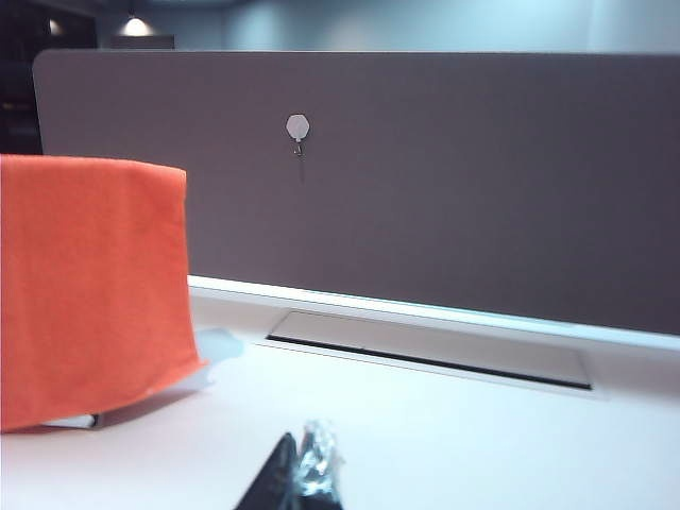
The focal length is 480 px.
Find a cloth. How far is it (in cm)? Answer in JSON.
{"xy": [90, 288], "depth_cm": 41.9}
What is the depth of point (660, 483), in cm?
37.6
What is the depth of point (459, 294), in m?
0.643
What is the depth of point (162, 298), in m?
0.454
